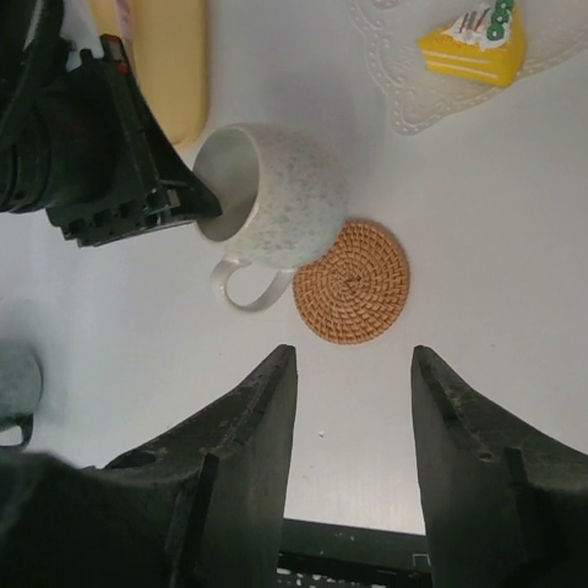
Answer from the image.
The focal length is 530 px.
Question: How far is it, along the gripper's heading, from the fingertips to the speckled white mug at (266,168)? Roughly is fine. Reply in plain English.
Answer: Still 17 cm.

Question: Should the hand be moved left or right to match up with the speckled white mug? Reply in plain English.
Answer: Left for the speckled white mug.

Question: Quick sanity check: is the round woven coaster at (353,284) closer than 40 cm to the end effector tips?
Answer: Yes.

